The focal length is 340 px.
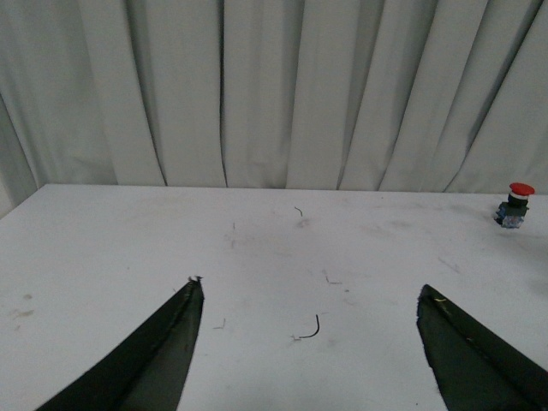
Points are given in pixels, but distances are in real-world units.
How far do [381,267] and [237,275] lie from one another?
211 mm

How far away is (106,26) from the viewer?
0.49 metres

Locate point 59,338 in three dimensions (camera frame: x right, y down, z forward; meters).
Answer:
(-0.239, 0.143, 0.376)

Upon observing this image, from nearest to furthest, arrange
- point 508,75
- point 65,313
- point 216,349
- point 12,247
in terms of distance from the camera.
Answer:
point 216,349 < point 65,313 < point 12,247 < point 508,75

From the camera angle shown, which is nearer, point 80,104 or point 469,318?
point 469,318

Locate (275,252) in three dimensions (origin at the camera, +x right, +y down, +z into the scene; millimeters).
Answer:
(1, 64, 524)

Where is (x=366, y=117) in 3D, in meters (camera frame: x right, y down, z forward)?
(0.162, -0.162, 0.597)

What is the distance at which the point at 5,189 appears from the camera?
584mm

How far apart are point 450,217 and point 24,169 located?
79.9cm

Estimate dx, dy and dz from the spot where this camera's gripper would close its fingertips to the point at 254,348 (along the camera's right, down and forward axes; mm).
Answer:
(-31, 131, 272)

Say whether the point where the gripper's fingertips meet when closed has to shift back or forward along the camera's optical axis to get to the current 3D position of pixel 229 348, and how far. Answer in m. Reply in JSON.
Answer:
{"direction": "forward", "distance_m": 0.271}

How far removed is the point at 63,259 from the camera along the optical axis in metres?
0.49

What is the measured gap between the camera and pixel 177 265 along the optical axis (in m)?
0.49

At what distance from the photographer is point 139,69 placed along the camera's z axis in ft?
1.78

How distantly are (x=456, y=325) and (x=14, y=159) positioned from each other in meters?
0.74

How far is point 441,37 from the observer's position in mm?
512

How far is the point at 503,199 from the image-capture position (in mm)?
706

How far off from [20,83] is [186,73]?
27.7 centimetres

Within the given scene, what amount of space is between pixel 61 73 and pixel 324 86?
1.411ft

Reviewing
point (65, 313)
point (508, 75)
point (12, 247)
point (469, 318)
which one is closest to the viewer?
point (469, 318)

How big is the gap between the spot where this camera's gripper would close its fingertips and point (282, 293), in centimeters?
35.8

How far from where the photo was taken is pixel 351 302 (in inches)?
17.35

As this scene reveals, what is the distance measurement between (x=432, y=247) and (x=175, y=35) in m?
0.52

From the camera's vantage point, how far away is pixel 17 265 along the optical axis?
47.8cm

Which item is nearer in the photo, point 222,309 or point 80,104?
point 222,309

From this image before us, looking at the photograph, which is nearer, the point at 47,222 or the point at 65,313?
the point at 65,313

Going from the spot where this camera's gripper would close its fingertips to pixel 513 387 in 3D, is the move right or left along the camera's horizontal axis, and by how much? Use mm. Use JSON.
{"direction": "right", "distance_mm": 37}
